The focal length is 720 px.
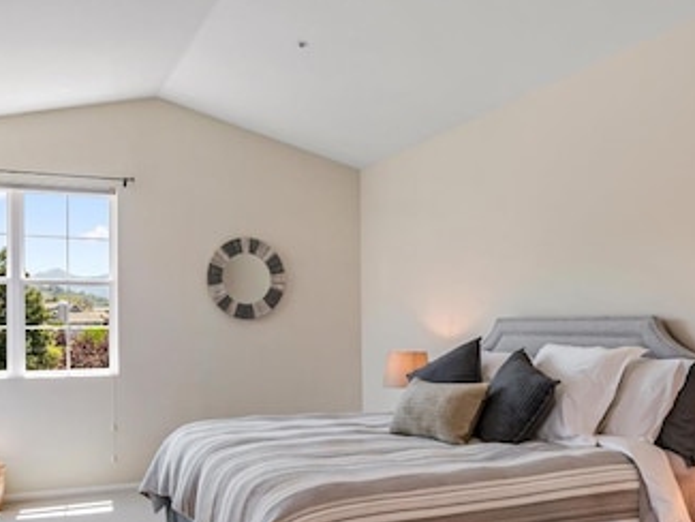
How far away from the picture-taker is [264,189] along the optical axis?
5966mm

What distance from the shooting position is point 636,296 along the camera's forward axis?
11.8 feet

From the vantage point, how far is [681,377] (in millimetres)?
3043

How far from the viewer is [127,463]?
5302mm

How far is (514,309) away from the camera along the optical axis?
14.4 ft

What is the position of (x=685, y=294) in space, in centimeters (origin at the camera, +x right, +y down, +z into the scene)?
(155, 16, 335)

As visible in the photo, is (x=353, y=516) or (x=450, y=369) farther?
(x=450, y=369)

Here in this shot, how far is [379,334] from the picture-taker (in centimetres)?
593

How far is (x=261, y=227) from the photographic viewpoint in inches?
233

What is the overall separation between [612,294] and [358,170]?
3025mm

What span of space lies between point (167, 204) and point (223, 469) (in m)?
3.24

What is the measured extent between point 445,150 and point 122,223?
2.45m

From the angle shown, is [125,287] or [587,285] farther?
[125,287]

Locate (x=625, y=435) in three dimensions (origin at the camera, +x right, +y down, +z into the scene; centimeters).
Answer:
(118, 75, 304)

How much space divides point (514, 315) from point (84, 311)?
125 inches

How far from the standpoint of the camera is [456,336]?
491 cm

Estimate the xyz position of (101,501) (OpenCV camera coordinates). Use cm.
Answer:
(-174, 171, 493)

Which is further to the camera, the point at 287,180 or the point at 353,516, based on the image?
the point at 287,180

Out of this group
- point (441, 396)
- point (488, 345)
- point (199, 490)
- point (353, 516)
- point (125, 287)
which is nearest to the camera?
point (353, 516)

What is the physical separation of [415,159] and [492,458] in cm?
308

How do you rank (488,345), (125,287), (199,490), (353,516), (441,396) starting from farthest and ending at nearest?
(125,287)
(488,345)
(441,396)
(199,490)
(353,516)

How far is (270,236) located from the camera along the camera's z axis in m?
5.95

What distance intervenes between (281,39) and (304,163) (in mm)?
1856
